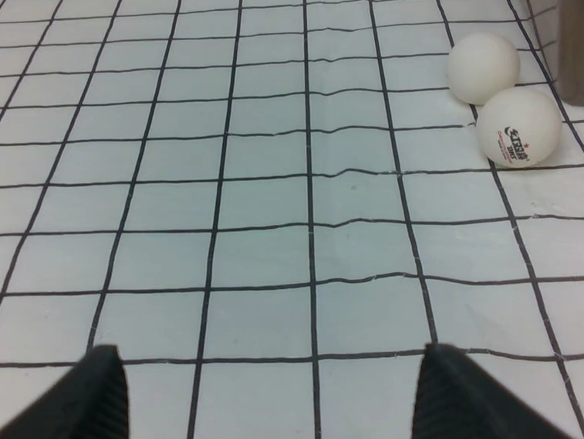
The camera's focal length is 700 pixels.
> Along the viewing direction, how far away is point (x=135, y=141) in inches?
14.7
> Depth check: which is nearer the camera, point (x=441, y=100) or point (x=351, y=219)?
point (x=351, y=219)
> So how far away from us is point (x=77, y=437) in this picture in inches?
3.5
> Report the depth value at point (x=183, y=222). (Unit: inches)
12.9
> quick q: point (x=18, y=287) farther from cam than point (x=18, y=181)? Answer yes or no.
No.
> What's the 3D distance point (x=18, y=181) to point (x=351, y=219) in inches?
6.7
